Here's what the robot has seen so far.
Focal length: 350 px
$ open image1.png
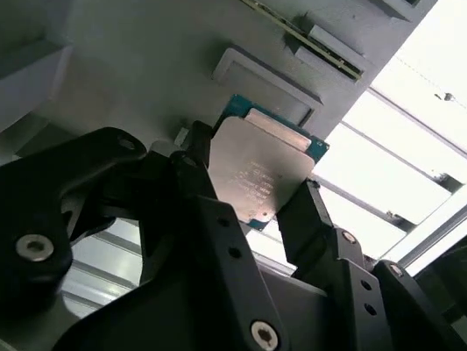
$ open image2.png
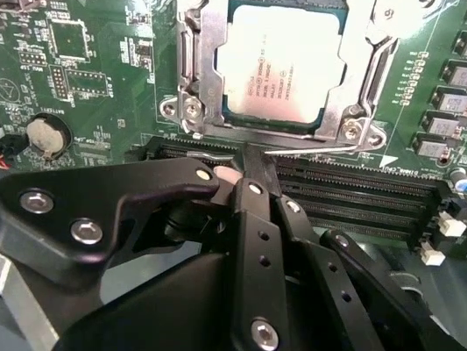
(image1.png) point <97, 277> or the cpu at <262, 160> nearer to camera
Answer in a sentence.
Between point <97, 277> and the cpu at <262, 160>, the lens is nearest to the cpu at <262, 160>.

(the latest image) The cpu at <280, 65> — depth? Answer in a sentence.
In camera coordinates, the cpu at <280, 65> has a depth of 138 millimetres.

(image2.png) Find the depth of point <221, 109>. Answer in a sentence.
The distance from the camera to point <221, 109> comes out to 153 millimetres.

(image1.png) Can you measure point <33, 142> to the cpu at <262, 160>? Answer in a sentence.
As the crow flies, point <33, 142> to the cpu at <262, 160> is 130 millimetres.

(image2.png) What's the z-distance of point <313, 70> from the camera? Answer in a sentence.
Measured from the camera, point <313, 70> is 137 millimetres away.

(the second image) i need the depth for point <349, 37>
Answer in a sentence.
Point <349, 37> sits 129 millimetres from the camera.

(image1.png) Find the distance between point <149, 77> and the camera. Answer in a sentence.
Point <149, 77> appears at a camera distance of 182 millimetres.

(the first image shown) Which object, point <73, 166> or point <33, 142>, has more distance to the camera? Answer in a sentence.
Of point <73, 166> and point <33, 142>, the more remote from the camera is point <33, 142>.

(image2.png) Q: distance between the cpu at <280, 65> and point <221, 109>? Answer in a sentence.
The actual distance between the cpu at <280, 65> and point <221, 109> is close to 32 millimetres.

